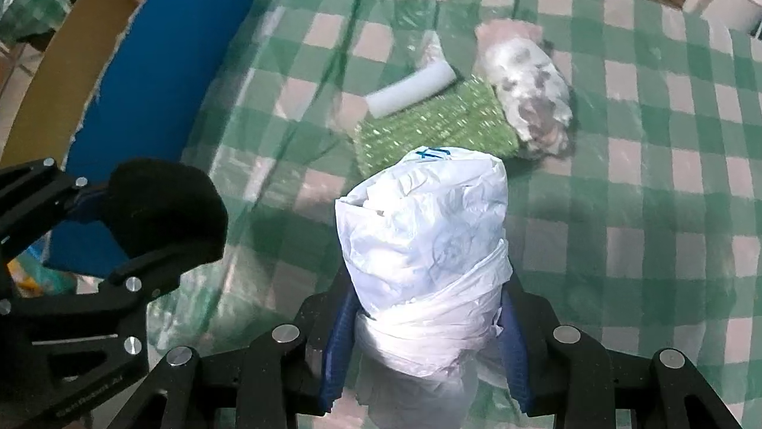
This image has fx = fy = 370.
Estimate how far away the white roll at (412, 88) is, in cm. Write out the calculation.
Actual size: about 6.8 cm
Edge pixels: (369, 110), (452, 68)
Size in the image = sqrt((452 - 369)^2 + (110 - 68)^2) = 93 px
Depth = focal length * actual size / size in the image = 370 * 6.8 / 93 = 27.1 cm
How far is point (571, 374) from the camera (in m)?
0.063
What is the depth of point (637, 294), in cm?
21.2
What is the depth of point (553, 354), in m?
0.072
